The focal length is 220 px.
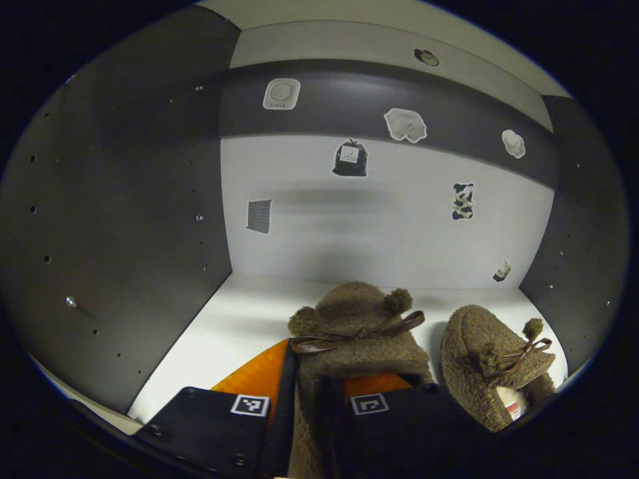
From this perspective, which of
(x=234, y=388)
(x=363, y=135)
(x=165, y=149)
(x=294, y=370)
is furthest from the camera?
(x=363, y=135)

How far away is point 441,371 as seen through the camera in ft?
0.46

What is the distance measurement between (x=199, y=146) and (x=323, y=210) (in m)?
0.16

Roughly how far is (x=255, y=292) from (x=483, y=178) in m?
0.34

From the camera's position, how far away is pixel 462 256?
0.25 m

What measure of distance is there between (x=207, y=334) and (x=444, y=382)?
24.4 centimetres

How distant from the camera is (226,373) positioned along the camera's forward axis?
0.14 meters

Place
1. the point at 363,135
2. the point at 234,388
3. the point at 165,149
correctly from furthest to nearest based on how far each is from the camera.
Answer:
the point at 363,135
the point at 165,149
the point at 234,388

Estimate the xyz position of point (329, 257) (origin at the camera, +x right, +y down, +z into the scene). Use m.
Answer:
(0.013, 0.027, 0.270)

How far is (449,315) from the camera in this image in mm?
226

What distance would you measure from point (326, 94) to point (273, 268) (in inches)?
10.13

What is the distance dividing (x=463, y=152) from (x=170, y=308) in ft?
1.19

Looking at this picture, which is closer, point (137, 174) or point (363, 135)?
point (137, 174)

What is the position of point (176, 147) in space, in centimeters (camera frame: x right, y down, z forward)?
(-12.4, -9.4, 14.0)

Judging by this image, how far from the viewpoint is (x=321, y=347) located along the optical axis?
10.0cm

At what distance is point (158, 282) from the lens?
5.54 inches

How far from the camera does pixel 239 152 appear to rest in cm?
21.4

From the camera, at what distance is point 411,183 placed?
215 millimetres

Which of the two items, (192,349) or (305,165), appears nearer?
(192,349)

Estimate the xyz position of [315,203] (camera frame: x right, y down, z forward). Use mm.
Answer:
(-5, -47, 239)

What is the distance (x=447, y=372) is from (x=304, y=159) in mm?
272

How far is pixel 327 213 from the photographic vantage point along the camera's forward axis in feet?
0.80

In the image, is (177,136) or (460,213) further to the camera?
(460,213)
